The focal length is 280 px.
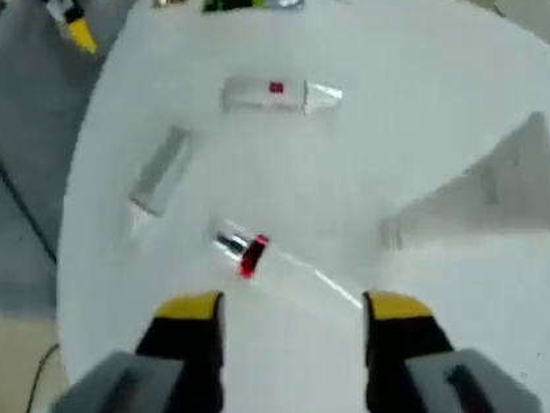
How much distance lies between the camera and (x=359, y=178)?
0.861 ft

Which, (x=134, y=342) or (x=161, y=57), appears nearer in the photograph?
(x=134, y=342)

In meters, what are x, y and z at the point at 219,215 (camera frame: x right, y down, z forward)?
(-0.051, 0.009, 0.251)

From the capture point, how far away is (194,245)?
0.244 m

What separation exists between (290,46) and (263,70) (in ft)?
0.177

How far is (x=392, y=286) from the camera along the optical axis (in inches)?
9.36

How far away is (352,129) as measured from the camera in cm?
27.6

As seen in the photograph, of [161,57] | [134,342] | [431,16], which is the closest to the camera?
[134,342]

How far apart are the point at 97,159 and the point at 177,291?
17.1cm

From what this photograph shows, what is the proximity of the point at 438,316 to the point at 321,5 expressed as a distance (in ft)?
1.448

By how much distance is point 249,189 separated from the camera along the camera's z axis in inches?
10.14

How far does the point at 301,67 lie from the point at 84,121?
0.282 metres

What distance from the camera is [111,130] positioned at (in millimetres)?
270

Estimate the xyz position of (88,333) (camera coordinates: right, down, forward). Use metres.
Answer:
(-0.196, 0.140, 0.216)

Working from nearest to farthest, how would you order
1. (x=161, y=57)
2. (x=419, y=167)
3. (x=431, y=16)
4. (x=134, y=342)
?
(x=134, y=342) < (x=419, y=167) < (x=161, y=57) < (x=431, y=16)

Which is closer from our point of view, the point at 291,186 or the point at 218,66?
the point at 291,186

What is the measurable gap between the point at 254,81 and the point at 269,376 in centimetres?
28.5

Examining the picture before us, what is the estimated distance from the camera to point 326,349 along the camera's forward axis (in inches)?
8.82

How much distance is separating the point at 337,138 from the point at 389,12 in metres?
0.275

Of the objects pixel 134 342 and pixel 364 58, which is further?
pixel 364 58

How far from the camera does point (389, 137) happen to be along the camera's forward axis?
0.275m

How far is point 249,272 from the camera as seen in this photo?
203 mm

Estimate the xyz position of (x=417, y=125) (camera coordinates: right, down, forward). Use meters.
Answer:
(0.166, -0.092, 0.280)
